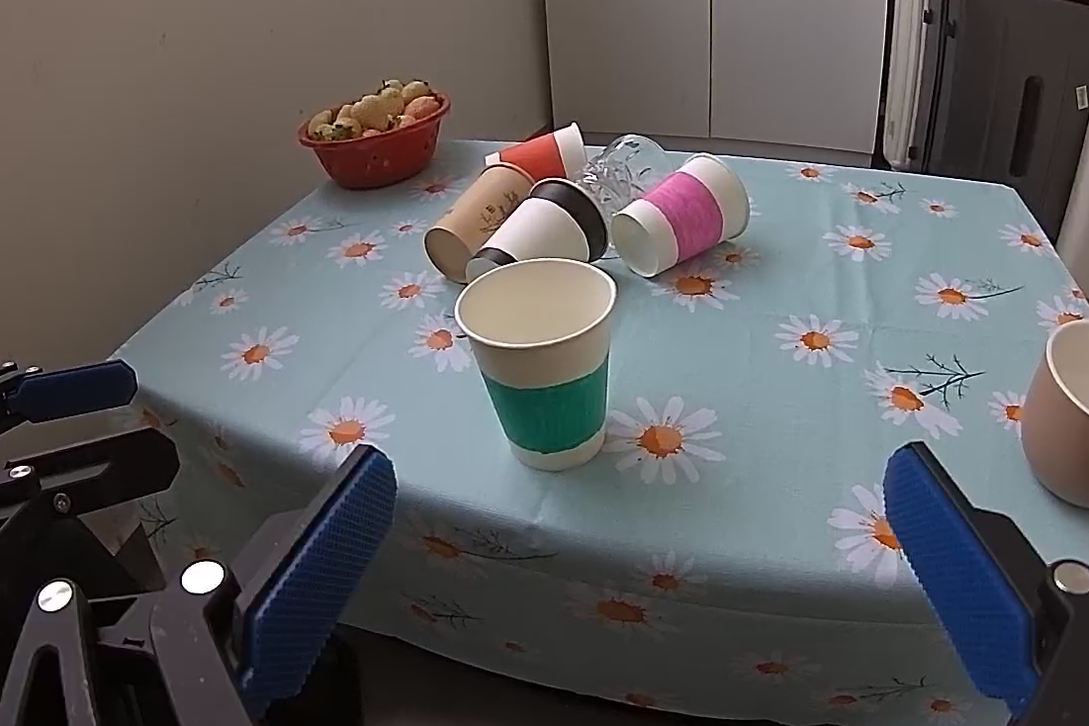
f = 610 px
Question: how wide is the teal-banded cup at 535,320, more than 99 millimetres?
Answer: no

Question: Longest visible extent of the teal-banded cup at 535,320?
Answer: It measures roughly 104 millimetres.

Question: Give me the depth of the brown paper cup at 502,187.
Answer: It's 468 millimetres away.

